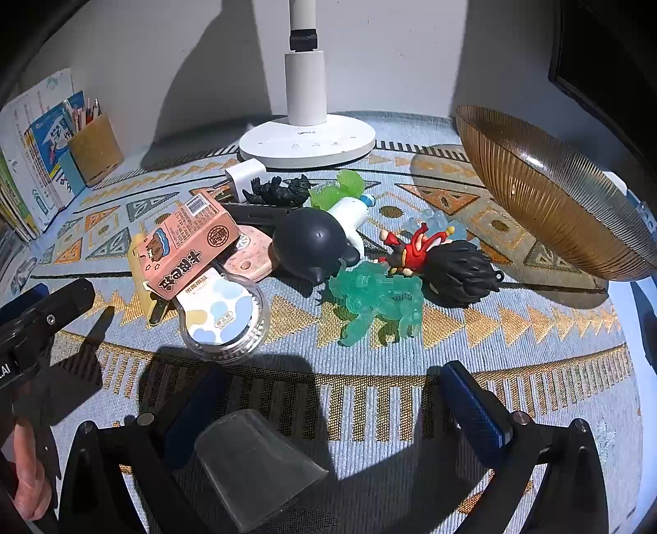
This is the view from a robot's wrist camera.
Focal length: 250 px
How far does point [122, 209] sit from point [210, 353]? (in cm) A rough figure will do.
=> Point [210, 353] and point [122, 209] are 25 cm apart.
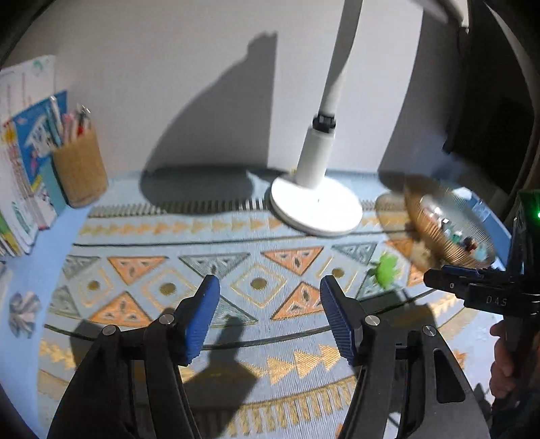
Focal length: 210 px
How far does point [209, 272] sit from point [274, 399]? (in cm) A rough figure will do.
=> Point [274, 399] and point [209, 272] are 15 cm apart.
